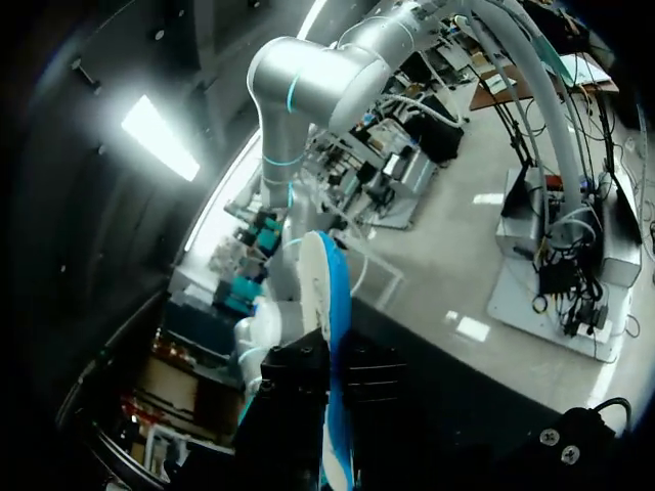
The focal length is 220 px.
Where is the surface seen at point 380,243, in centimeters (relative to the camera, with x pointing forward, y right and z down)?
(208.7, 45.7, -7.3)

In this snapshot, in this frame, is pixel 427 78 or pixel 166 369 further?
pixel 427 78

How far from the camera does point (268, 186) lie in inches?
17.84

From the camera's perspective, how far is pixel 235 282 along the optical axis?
180.8 centimetres

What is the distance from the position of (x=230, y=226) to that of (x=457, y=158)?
460.6 centimetres

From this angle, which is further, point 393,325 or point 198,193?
point 198,193

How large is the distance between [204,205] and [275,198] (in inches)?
186.53

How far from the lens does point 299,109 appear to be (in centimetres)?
24.7

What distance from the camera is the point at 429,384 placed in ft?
1.143

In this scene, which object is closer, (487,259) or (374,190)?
(487,259)

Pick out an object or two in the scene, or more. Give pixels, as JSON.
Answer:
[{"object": "insole", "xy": [324, 296]}]

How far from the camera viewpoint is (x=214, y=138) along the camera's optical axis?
11.146ft

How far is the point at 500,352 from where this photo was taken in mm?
697

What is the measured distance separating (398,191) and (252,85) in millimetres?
1867

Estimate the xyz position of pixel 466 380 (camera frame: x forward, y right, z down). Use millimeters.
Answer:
(291, 245, 237)

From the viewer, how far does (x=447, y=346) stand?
3.249ft

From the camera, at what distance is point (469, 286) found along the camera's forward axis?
1.056 m

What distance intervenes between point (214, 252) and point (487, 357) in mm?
5235
